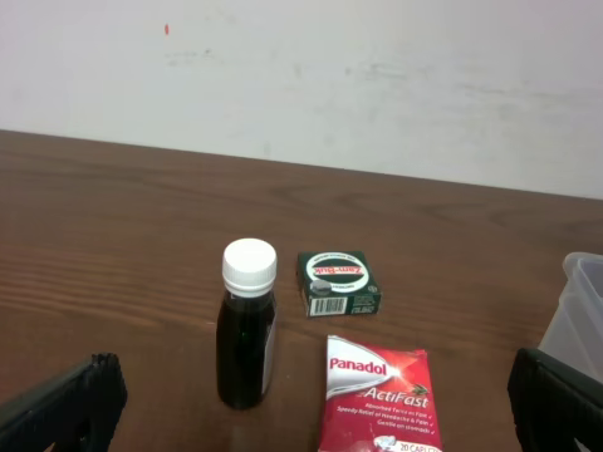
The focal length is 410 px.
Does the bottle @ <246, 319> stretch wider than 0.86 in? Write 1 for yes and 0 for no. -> 1
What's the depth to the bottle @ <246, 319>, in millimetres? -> Approximately 229 mm.
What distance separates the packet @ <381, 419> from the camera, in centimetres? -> 23.4 cm or so.
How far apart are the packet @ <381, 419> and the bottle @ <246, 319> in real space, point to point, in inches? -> Around 3.8 in.
